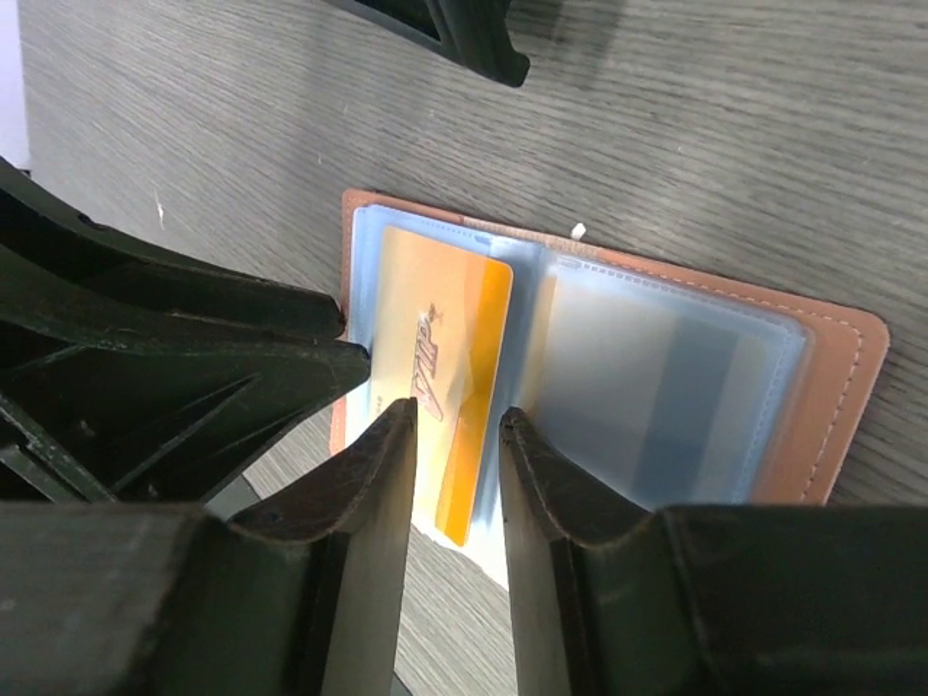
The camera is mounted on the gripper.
Placing a thin print of this photo face down on a lightbox and looking down through the paper, which side would the tan leather near (848, 344) appear on: left or right? -> left
To bring the tan leather near (848, 344) into the middle of the view after focusing on the gold credit card near (442, 296), should I tell the operator to pan right or left? -> right
